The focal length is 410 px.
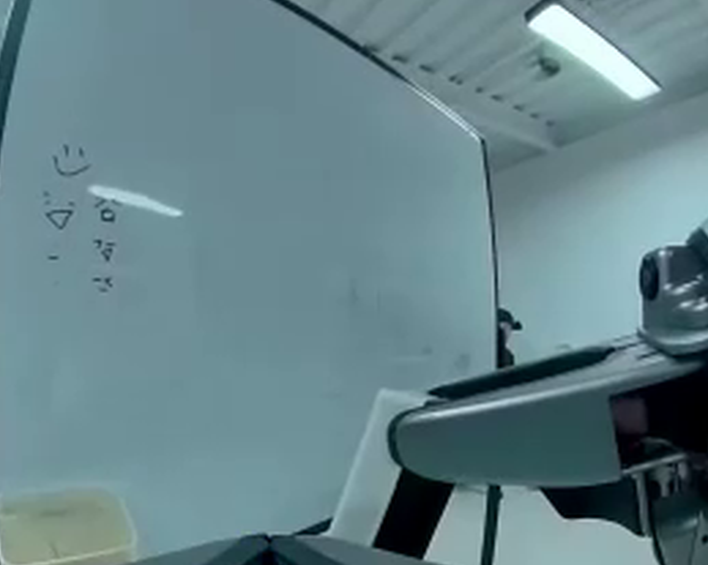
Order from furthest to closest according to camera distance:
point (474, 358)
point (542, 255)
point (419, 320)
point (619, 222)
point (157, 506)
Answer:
point (542, 255), point (619, 222), point (474, 358), point (419, 320), point (157, 506)

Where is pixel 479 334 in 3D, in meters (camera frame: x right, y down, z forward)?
(0.337, 0.134, 1.096)

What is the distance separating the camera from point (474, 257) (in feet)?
3.65

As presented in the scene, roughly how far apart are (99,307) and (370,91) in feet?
2.24

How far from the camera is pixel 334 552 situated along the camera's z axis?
0.09m

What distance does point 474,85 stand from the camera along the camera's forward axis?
3244 millimetres

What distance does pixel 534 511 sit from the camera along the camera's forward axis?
2.26 metres

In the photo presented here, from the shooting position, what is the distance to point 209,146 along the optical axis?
51.3 cm

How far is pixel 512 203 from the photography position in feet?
13.60

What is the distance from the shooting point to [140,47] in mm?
448

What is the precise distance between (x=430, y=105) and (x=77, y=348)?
0.98 metres

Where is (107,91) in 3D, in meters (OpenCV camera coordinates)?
(-0.277, -0.233, 0.411)

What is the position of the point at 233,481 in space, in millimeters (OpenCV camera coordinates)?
(-150, 259, 477)

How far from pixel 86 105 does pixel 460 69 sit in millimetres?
3197

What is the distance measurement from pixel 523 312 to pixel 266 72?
377.5 centimetres

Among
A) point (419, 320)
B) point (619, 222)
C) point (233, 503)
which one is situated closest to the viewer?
point (233, 503)

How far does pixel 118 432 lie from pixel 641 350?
44.6cm

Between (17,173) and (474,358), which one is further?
(474,358)

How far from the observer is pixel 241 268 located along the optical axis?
532mm

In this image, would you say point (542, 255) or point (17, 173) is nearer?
point (17, 173)

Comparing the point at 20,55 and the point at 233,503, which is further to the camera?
the point at 233,503

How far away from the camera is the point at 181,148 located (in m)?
0.48

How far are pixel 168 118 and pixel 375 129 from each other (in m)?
0.46
